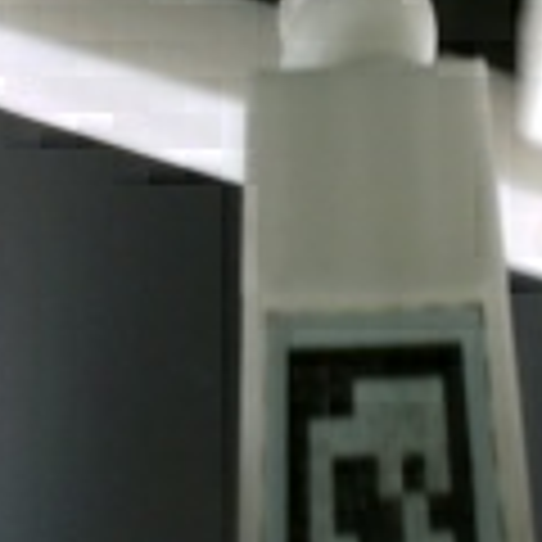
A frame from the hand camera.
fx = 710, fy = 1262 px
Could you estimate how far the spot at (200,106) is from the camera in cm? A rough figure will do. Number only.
22

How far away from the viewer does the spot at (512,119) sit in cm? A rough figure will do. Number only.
20

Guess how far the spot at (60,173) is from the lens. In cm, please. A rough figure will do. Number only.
30

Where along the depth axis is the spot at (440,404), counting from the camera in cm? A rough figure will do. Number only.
8

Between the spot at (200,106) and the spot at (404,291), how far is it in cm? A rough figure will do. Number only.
15

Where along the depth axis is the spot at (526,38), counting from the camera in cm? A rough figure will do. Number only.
20

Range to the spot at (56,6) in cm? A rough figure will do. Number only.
22

